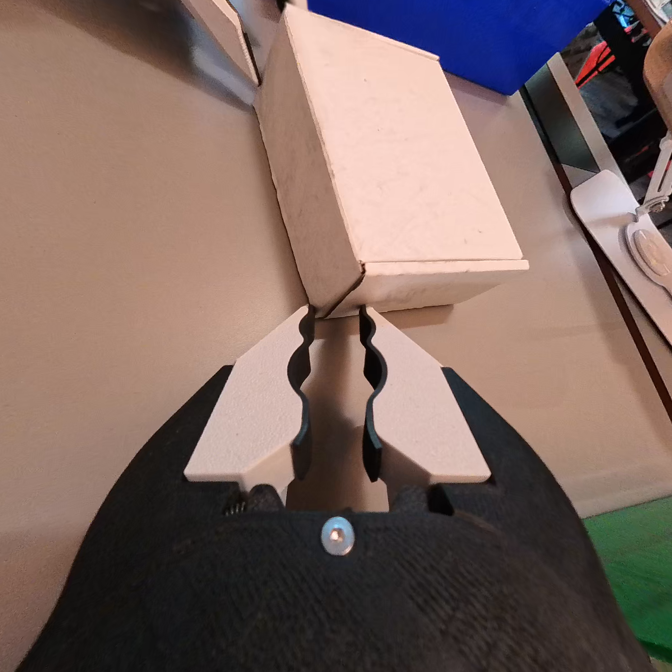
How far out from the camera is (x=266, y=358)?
97mm

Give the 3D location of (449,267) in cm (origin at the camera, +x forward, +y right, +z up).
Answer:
(13.2, 5.1, 3.2)

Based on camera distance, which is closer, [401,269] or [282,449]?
[282,449]

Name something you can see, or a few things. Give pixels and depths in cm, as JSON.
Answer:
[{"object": "blue bin", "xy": [459, 31], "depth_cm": 26.4}]

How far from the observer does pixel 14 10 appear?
0.479 ft

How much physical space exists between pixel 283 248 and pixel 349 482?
130mm

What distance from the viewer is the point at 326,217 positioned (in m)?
0.13

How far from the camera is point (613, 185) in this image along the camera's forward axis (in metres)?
0.38

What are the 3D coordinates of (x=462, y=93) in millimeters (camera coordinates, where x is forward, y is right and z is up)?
(300, 132, 254)

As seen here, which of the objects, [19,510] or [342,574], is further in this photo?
[19,510]

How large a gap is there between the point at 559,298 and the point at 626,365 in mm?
92

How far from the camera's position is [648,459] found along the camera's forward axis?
23.6 centimetres

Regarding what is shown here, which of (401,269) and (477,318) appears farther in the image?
(477,318)

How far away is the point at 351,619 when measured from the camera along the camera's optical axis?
0.04 m

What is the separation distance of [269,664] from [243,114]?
0.24 metres

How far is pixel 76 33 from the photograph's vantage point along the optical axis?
155 mm

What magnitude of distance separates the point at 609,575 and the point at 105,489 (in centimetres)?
19.1

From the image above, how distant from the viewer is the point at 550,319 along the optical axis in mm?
243
